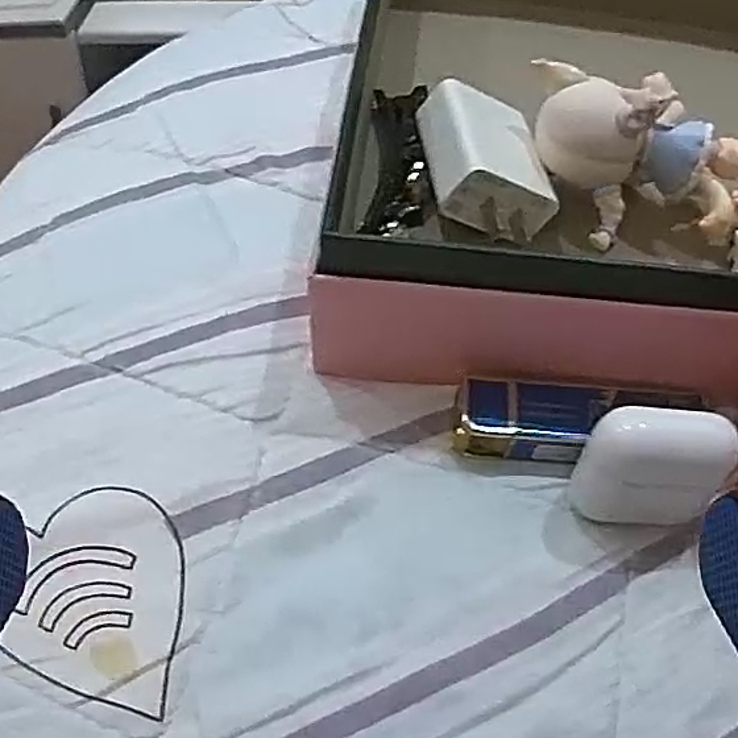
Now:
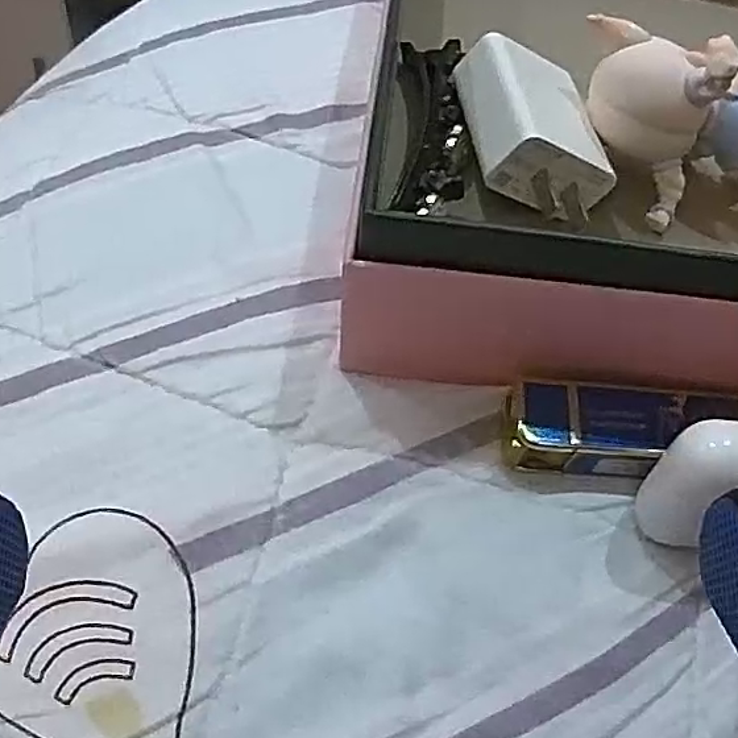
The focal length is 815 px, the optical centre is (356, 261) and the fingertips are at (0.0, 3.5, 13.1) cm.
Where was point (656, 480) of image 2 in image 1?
[583, 462]
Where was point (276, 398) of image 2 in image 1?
[256, 396]
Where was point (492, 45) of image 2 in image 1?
[447, 90]
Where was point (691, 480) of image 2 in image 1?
[609, 460]
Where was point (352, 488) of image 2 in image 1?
[320, 470]
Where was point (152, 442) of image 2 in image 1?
[150, 432]
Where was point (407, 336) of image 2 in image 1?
[367, 342]
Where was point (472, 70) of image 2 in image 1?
[429, 113]
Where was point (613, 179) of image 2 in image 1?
[556, 205]
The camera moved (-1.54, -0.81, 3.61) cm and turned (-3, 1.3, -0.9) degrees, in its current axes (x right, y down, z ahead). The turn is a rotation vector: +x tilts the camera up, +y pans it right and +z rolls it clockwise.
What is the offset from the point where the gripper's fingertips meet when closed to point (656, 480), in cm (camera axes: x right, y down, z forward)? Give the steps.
Match in image 1: (583, 462)
Lens distortion: too large to triangulate
Estimated depth ≈ 18.1 cm
Right of the camera ≈ 7.2 cm
Down from the camera ≈ 5.2 cm
Offset = (right, down, depth) − fingertips = (7.2, 5.2, 18.1) − (0.0, 3.5, 13.1) = (7.2, 1.7, 5.0) cm
Is that point where the fingertips would close? no
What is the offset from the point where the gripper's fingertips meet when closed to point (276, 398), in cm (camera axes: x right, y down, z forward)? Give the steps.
Match in image 1: (256, 396)
Lens distortion: small
Corrected for the turn = (256, 396) rotated by (3, -1.3, 0.9) degrees = (236, 351)
Shift in y = 351 − 398 = -47 px
Pixels from centre = 351 − 261 = 90 px
Depth = (focal length × move down − pixels from centre × move ahead) ÷ shift = (815 × (-0.81) − 90 × 3.61) ÷ (-47) = (-660.15 − 324.9) ÷ (-47) = -985.05 ÷ (-47) = 21.0 cm
Right of the camera = (x − centre x) × depth ÷ focal length = (276 − 356) × 21.0 ÷ 815 = -2.1 cm
Down from the camera = (y − centre y) × depth ÷ focal length = (398 − 261) × 21.0 ÷ 815 = 3.5 cm
Offset = (right, down, depth) − fingertips = (-2.1, 3.5, 21.0) − (0.0, 3.5, 13.1) = (-2.1, 0.0, 7.9) cm
Is that point where the fingertips would close? no
